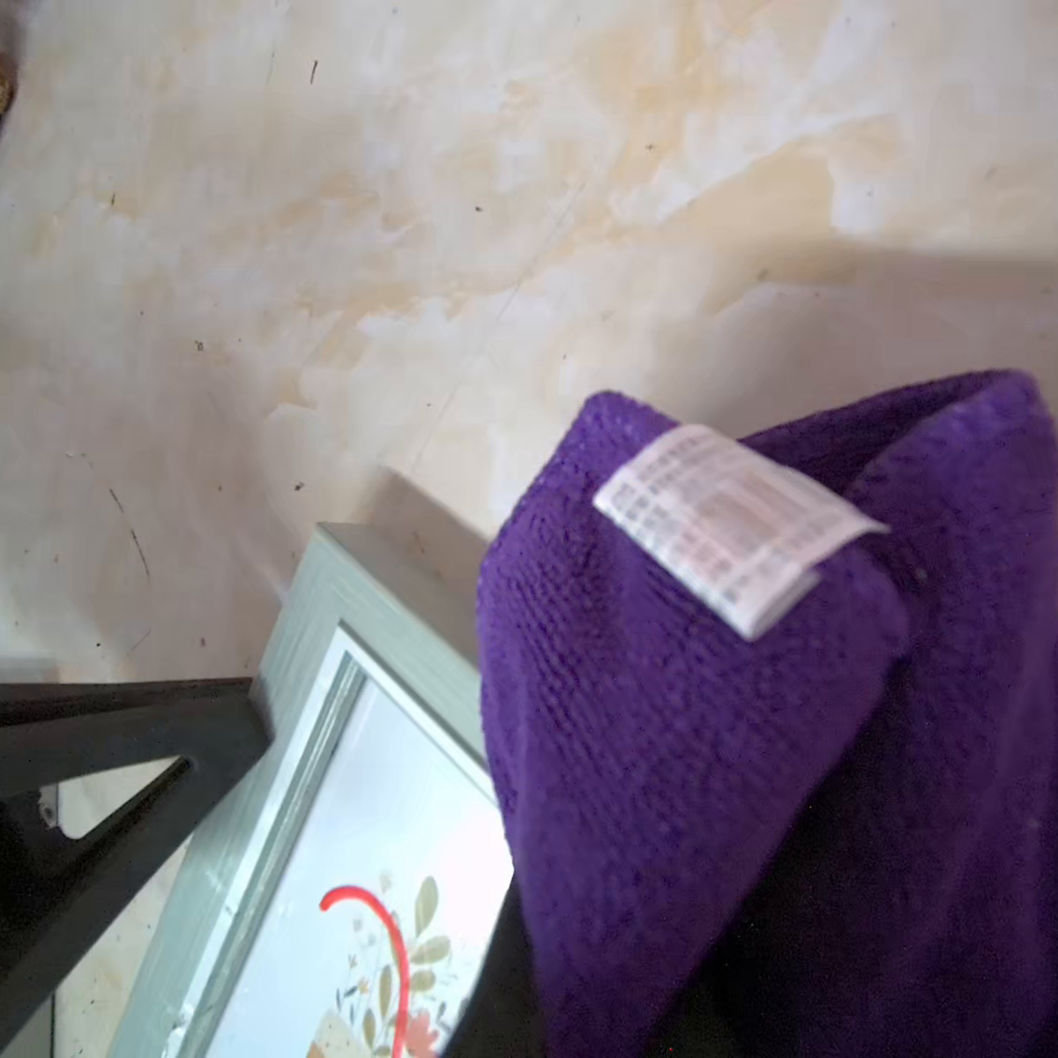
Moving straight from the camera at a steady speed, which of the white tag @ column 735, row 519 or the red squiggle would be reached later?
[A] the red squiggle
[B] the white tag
[A]
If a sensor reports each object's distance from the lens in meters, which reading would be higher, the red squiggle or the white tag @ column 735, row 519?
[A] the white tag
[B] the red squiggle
[B]
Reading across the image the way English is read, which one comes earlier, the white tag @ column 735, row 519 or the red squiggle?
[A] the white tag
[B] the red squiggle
[B]
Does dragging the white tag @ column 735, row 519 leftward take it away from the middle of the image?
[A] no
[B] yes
[A]
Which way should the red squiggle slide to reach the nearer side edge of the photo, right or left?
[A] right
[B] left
[B]
